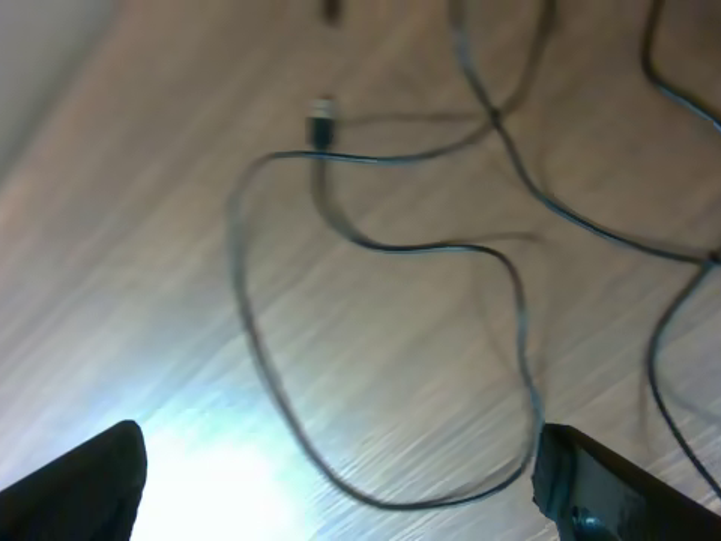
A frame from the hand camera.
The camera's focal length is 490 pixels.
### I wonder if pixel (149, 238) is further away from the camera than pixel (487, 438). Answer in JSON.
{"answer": true}

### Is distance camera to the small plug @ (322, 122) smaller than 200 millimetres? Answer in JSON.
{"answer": false}

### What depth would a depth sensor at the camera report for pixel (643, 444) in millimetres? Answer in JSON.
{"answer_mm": 279}

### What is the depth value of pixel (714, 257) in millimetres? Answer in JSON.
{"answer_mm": 266}

